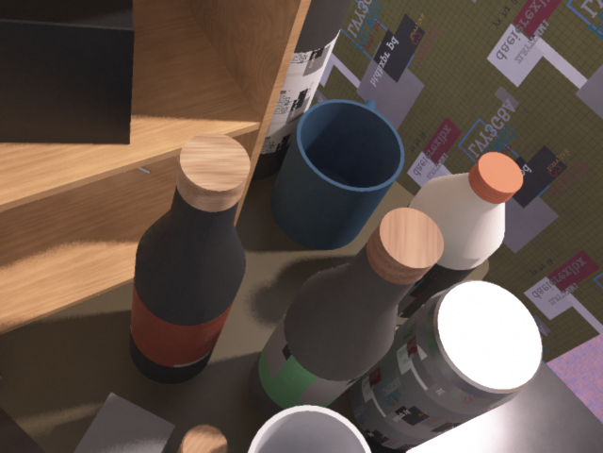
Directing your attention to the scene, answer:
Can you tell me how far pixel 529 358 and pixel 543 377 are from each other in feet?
0.631

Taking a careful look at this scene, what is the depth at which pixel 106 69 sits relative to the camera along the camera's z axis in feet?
0.967

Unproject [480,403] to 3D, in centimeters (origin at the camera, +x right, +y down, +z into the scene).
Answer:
(10.1, 10.0, 35.6)

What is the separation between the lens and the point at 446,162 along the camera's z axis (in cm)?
100.8

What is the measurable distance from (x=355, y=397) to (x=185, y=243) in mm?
217

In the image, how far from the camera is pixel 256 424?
17.62 inches

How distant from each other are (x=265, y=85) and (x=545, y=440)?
35.7cm

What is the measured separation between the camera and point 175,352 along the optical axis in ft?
1.271

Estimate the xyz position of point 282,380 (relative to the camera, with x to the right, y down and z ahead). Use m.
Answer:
(-0.012, 0.095, 0.387)

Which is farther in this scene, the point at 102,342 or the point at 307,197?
the point at 307,197

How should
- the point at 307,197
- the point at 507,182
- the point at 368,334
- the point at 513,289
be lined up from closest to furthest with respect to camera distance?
the point at 368,334 < the point at 507,182 < the point at 307,197 < the point at 513,289

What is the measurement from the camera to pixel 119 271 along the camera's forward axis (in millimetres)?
471

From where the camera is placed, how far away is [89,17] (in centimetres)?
27.3

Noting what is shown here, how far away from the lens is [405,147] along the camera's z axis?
3.475 feet

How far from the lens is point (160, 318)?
0.348 meters

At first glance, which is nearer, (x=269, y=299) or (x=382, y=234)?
(x=382, y=234)

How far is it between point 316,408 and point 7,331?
226 millimetres
